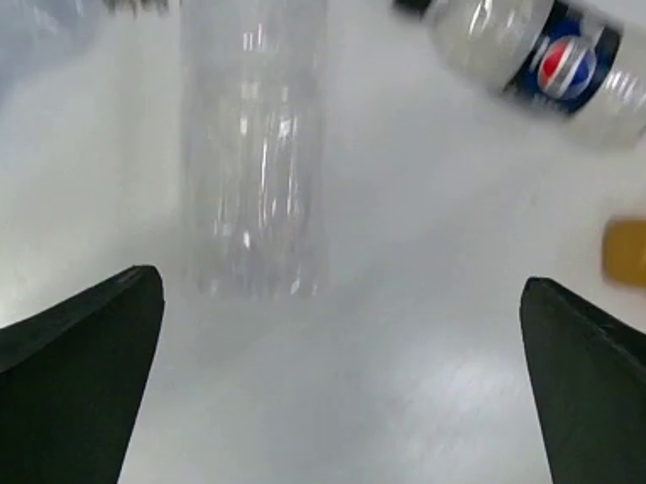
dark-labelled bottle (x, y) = (x=552, y=58)
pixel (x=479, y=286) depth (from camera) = 34.8 cm
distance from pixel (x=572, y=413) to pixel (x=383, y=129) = 24.4 cm
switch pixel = not in this picture
